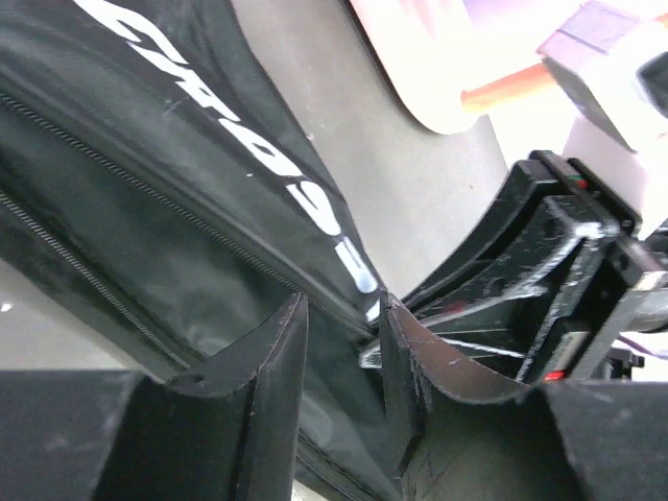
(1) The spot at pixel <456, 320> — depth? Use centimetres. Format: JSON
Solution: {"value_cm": 18.7}
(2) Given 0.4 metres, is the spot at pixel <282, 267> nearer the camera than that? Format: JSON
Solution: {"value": true}
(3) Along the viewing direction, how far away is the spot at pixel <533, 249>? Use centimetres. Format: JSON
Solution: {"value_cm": 16.1}
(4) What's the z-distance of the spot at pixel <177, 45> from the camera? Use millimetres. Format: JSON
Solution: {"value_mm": 246}
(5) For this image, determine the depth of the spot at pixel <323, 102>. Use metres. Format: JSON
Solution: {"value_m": 0.352}
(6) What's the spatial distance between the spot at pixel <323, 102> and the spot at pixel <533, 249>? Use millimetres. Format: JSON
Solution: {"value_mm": 248}
